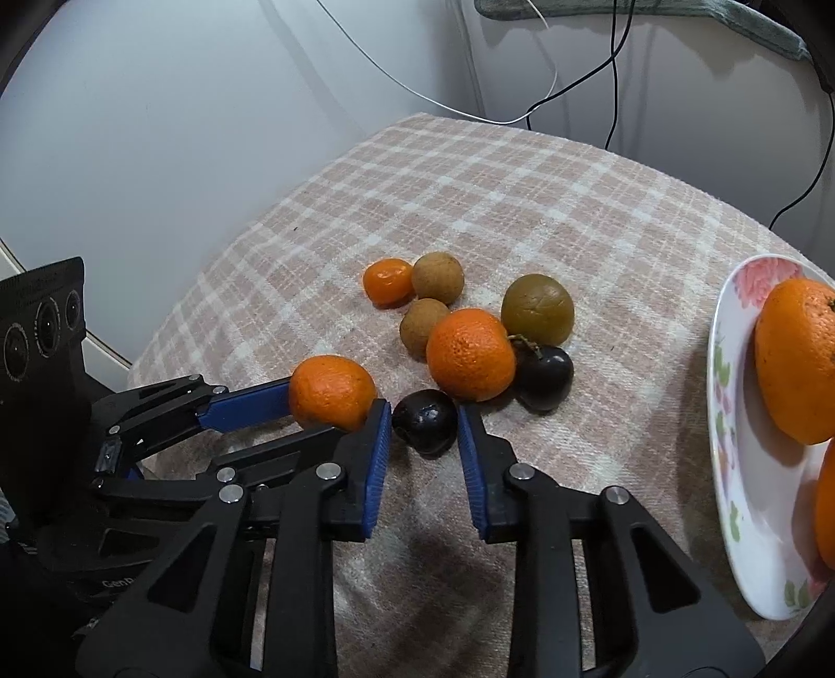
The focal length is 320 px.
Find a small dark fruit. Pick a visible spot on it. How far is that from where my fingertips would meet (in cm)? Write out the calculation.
Where the fingertips would meet: at (422, 418), depth ≈ 12.9 cm
Small dark fruit: at (424, 418), depth ≈ 11.6 cm
Ahead = object depth - fingertip depth = 11.6 - 12.9 = -1.3 cm
Right of the fingertips ≈ 0.1 cm
Down from the fingertips ≈ -0.4 cm
Straight-line distance = sqrt(ahead^2 + right^2 + down^2) = sqrt((-1.3)^2 + 0.1^2 + (-0.4)^2) = 1.4 cm
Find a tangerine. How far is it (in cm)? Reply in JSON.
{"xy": [332, 389], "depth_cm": 11.8}
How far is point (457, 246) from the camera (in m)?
0.190
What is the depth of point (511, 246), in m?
0.178
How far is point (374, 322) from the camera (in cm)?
17.2
